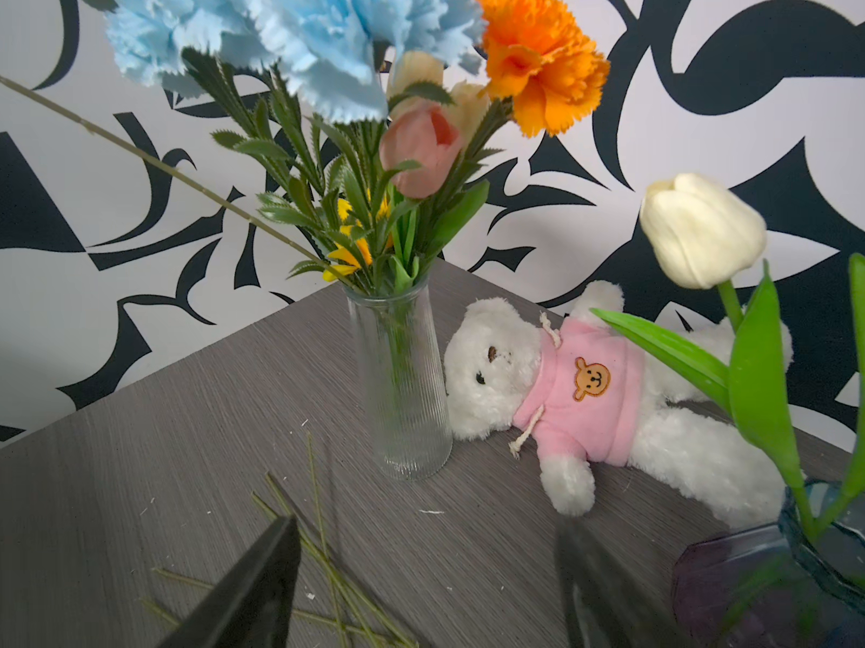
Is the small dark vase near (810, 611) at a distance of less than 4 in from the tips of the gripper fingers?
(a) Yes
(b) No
b
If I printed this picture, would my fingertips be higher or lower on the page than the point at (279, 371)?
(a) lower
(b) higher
a
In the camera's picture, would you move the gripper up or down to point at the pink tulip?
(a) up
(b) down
a
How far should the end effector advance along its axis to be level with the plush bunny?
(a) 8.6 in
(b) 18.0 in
a
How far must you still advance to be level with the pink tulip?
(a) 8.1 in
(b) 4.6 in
b
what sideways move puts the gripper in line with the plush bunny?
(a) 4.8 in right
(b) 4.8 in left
a
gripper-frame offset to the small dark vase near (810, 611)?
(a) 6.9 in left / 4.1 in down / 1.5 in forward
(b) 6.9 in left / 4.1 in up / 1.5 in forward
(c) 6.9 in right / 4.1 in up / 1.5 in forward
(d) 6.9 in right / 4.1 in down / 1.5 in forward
d
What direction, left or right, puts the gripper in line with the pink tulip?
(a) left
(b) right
a
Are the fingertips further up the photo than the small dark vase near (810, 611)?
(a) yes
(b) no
a
